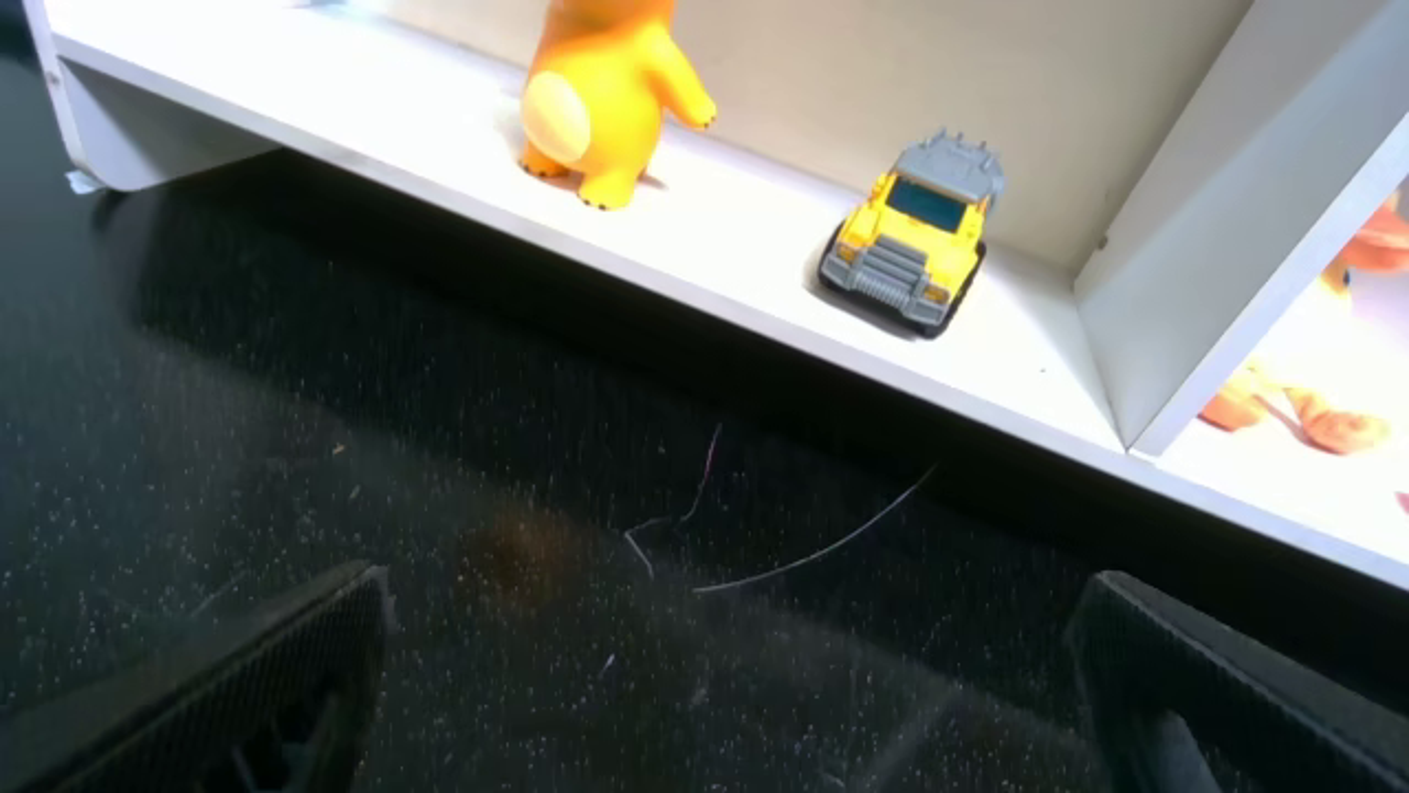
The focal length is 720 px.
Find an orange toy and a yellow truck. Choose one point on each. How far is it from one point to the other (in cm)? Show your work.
Orange toy: at (599, 89), depth: about 30.4 cm
Yellow truck: at (919, 216), depth: about 29.7 cm
Offset across the image: about 14.6 cm
Depth offset = 30.4 - 29.7 = 0.7 cm
Straight-line distance = sqrt(offset across the image^2 + depth offset^2) = sqrt(14.6^2 + 0.7^2) = 14.6 cm
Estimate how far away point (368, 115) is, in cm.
35.9
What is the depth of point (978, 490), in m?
0.395
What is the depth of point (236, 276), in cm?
37.6
